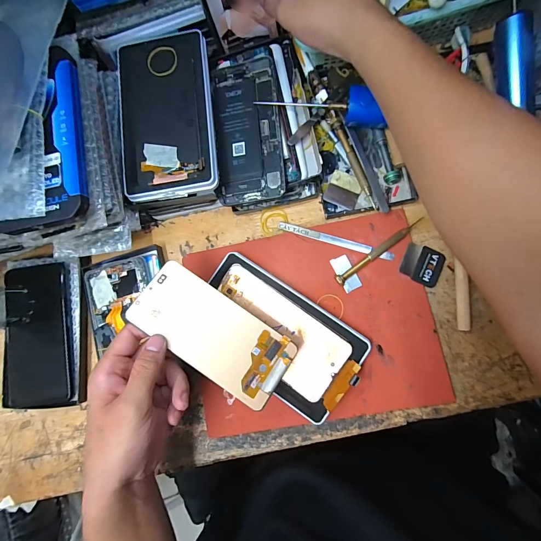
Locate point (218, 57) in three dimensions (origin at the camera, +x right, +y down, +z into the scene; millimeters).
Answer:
(-60, -247, 372)

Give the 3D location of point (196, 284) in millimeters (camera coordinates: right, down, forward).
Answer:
(-73, 14, 314)

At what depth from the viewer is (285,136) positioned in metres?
0.347

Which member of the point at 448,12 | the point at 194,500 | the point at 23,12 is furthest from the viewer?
the point at 194,500

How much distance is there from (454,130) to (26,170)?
331 mm

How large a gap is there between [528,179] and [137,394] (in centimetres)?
30.4

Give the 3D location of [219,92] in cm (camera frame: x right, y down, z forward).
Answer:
(-5.7, -20.1, 36.1)

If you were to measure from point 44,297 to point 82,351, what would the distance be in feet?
0.468

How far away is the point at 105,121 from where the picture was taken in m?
0.339

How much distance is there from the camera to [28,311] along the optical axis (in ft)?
1.419

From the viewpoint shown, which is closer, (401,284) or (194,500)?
(401,284)

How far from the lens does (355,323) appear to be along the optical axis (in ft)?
1.117

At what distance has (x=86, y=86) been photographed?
1.030 feet

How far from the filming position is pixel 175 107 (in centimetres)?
34.5

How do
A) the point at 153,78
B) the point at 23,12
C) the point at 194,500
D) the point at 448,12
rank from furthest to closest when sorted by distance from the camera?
1. the point at 194,500
2. the point at 153,78
3. the point at 448,12
4. the point at 23,12

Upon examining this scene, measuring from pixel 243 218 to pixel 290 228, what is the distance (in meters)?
0.058

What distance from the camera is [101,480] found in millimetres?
246

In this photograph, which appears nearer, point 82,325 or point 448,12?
point 448,12

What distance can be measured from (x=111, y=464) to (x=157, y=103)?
0.345m

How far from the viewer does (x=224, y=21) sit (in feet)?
1.121

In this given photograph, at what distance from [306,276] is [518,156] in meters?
0.210

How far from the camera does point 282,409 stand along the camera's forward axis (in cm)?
34.2

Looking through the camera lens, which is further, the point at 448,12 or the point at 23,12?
the point at 448,12
